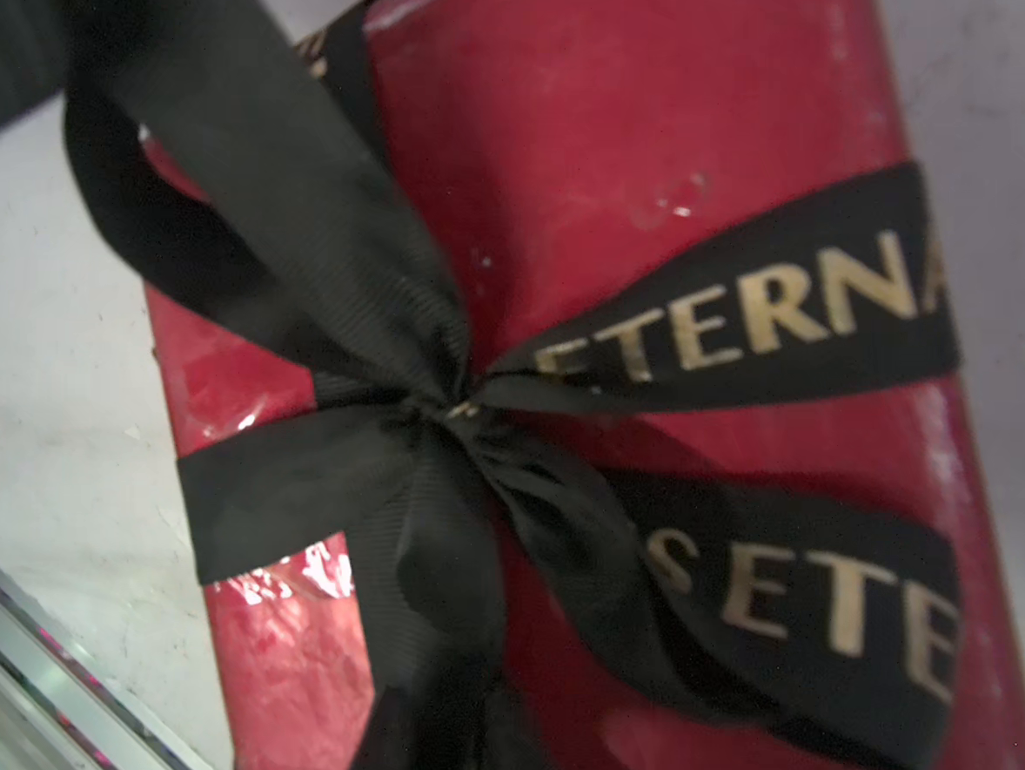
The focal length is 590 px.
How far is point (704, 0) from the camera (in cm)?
7.9
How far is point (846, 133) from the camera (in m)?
0.074
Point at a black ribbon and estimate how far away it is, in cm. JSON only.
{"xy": [787, 618], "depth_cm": 6.9}
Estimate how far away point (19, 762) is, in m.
0.284
